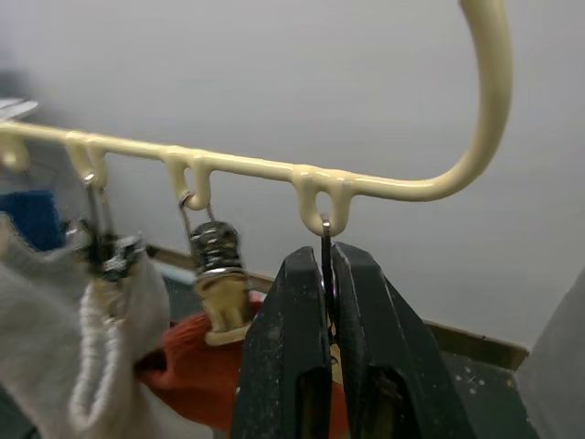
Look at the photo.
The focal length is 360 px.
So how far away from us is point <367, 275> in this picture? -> 7.9 centimeters
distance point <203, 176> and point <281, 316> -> 7.8 centimeters
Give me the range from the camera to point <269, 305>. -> 7.5 centimeters
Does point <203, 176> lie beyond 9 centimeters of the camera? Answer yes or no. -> yes
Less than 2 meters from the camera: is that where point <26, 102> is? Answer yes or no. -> yes
